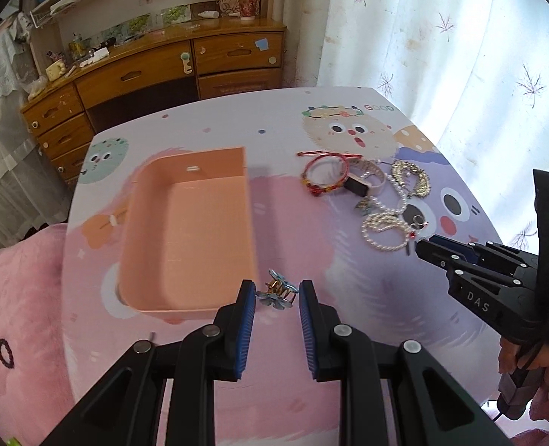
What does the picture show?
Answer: Black robot grippers work over a table with a cartoon-patterned cover, one of them holding a small hair clip near an open pink box, with some jewelry lying nearby.
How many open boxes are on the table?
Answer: There is one open box on the table.
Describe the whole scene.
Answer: A table with a colorful cartoon-print cover holds an empty pinkish-orange box and a small pile of bracelets and beaded jewelry. Black grippers reach in from the bottom and the right, and one holds a small shiny clip. Behind the table are a wooden desk with drawers and a pale, sheer curtain.
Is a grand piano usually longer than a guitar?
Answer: Yes, a grand piano is usually longer than a guitar.
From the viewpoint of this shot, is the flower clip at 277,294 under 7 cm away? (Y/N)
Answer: N
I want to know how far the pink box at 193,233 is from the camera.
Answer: 25.0 cm
